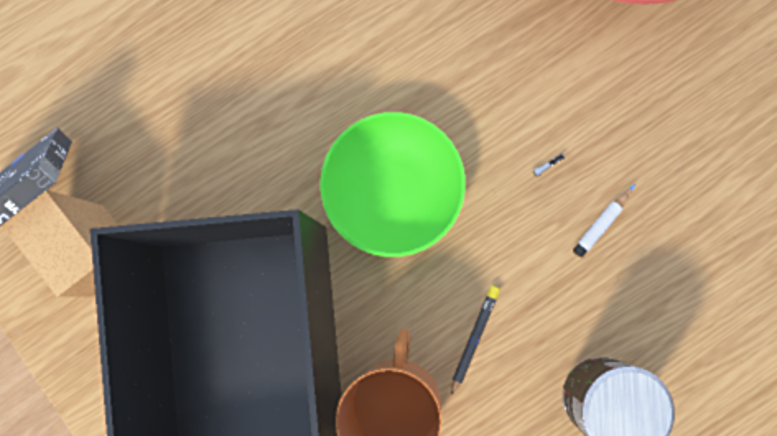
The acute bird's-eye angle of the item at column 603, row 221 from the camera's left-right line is 50 degrees.
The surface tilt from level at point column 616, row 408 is 0 degrees.
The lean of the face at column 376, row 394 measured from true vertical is 90 degrees.
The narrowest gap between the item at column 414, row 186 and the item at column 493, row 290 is 7 cm.
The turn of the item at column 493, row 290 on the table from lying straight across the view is 67 degrees.
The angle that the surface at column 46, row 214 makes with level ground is 0 degrees.
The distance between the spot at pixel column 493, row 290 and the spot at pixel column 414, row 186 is 12 cm.
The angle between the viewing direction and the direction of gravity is 8 degrees.
